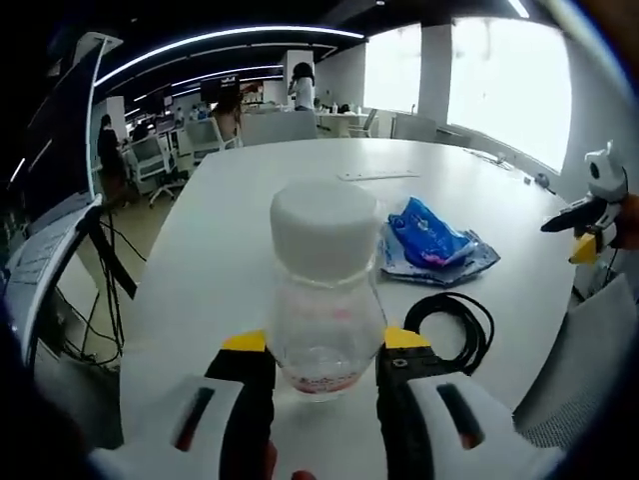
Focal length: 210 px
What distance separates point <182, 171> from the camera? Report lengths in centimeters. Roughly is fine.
247 centimeters or so.
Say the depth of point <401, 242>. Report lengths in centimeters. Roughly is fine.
About 31 centimeters from the camera.
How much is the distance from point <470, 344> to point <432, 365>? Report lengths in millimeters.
My estimate is 171 millimeters.
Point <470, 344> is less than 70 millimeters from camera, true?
No
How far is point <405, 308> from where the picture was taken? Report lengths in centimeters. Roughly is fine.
23 centimeters.
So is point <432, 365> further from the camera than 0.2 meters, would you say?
No
